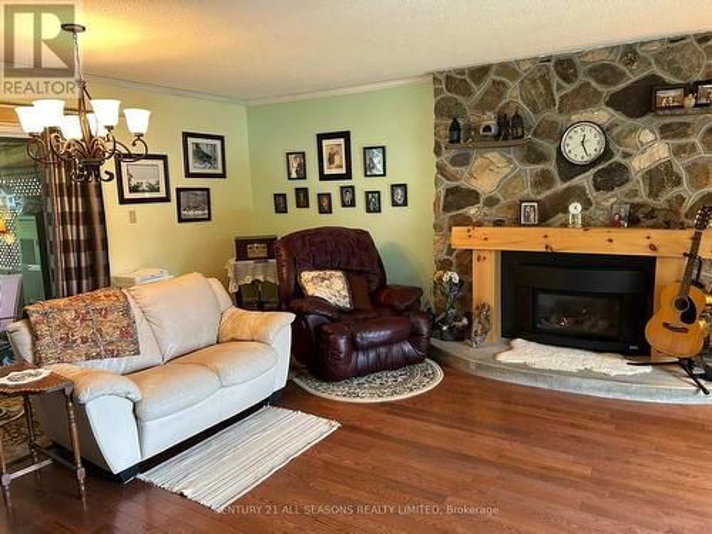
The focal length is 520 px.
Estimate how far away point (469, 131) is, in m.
4.62
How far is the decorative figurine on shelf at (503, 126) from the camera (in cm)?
440.2
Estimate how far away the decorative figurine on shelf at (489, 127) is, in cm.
445.7
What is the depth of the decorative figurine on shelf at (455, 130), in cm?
460.9
